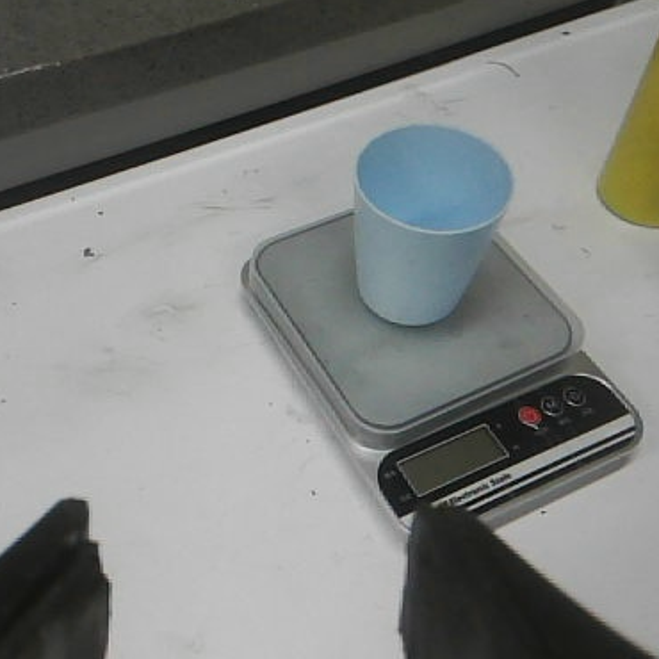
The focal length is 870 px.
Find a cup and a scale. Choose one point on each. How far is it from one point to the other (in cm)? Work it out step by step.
Cup: at (431, 184), depth ≈ 44.2 cm
Scale: at (480, 410), depth ≈ 45.0 cm
Offset across the image ≈ 11.8 cm
Depth offset = 45.0 − 44.2 = 0.8 cm
Straight-line distance = √(offset across the image² + depth offset²) = √(11.8² + 0.8²) = 11.8 cm
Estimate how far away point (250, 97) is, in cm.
60.4
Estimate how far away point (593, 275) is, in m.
0.539
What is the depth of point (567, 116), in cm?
63.2
